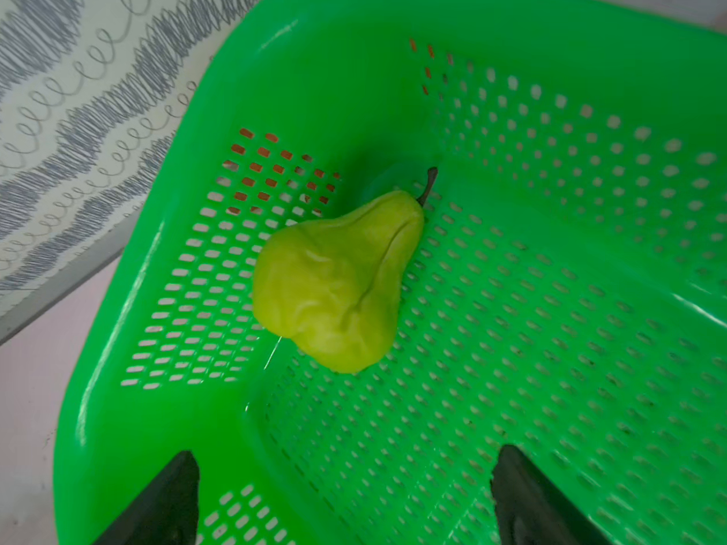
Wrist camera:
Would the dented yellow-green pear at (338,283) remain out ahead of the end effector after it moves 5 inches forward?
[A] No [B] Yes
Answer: [A]
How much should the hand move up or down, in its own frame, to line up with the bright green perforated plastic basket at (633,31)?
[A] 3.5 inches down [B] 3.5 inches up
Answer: [B]
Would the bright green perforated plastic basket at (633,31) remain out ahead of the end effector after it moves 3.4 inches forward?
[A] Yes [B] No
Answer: [B]
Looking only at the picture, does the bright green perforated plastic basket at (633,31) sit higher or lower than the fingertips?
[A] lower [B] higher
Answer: [B]
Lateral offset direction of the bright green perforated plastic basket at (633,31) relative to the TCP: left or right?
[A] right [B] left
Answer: [A]
